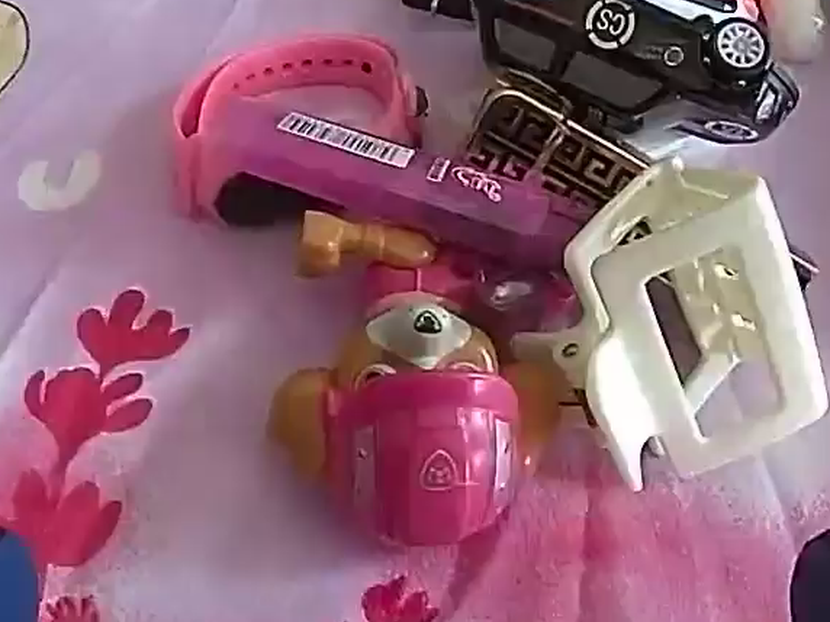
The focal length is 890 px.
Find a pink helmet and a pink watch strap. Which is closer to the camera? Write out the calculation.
Pink helmet: pixel (425, 463), depth: about 13.3 cm
Pink watch strap: pixel (296, 64), depth: about 22.4 cm
Comparison: 13.3 < 22.4
Answer: pink helmet
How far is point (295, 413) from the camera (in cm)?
15.2
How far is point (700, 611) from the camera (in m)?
0.146
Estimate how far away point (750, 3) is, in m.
0.240
